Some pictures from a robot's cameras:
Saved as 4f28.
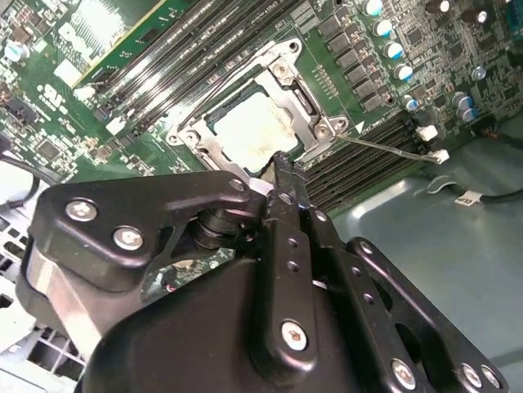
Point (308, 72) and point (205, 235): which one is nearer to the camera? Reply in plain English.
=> Of point (308, 72) and point (205, 235), the camera is closer to point (205, 235).
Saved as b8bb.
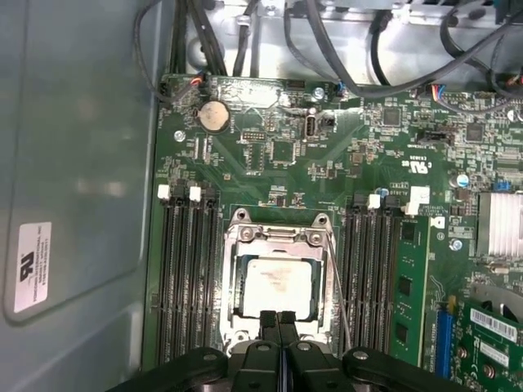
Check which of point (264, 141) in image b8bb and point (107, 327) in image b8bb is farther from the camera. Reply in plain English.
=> Between point (107, 327) in image b8bb and point (264, 141) in image b8bb, the one that lies farther from the camera is point (264, 141) in image b8bb.
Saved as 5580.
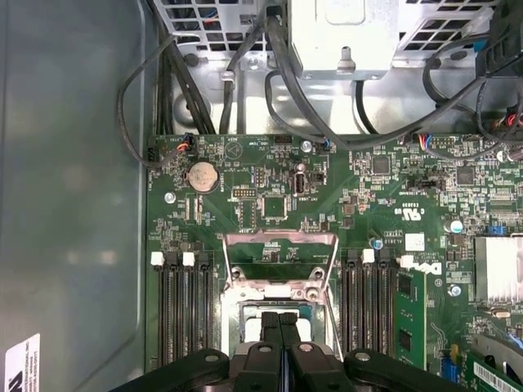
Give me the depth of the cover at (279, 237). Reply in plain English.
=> From where the picture was taken, the cover at (279, 237) is about 0.222 metres away.
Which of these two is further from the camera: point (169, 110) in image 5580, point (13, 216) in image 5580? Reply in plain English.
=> Between point (169, 110) in image 5580 and point (13, 216) in image 5580, the object deeper in the scene is point (169, 110) in image 5580.
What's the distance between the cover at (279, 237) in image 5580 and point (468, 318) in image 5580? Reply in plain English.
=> The actual distance between the cover at (279, 237) in image 5580 and point (468, 318) in image 5580 is close to 0.139 metres.
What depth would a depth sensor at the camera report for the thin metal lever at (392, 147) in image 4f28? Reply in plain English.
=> Seen from the camera, the thin metal lever at (392, 147) in image 4f28 lies at a depth of 0.213 metres.
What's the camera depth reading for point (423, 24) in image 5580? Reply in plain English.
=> The range from the camera to point (423, 24) in image 5580 is 0.200 metres.
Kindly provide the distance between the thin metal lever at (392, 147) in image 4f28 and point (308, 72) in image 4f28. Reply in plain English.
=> The distance separating the thin metal lever at (392, 147) in image 4f28 and point (308, 72) in image 4f28 is roughly 0.075 metres.
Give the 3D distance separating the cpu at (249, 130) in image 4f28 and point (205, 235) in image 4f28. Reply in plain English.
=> Taking depth into account, the cpu at (249, 130) in image 4f28 and point (205, 235) in image 4f28 are 0.110 metres apart.
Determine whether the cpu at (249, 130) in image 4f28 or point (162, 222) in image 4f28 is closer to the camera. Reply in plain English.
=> Depth-wise, of the cpu at (249, 130) in image 4f28 and point (162, 222) in image 4f28, the nearer is point (162, 222) in image 4f28.
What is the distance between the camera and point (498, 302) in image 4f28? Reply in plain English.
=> Point (498, 302) in image 4f28 appears at a camera distance of 0.143 metres.
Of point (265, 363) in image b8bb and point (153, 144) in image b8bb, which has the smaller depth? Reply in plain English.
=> Of point (265, 363) in image b8bb and point (153, 144) in image b8bb, the shallower in depth is point (265, 363) in image b8bb.
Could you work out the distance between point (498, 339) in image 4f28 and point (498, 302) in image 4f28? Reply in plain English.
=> The actual distance between point (498, 339) in image 4f28 and point (498, 302) in image 4f28 is close to 0.017 metres.
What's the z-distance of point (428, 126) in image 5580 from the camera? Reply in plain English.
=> Along the camera's viewing axis, point (428, 126) in image 5580 is 0.235 metres out.
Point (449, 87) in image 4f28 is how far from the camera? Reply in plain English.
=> Along the camera's viewing axis, point (449, 87) in image 4f28 is 0.195 metres out.
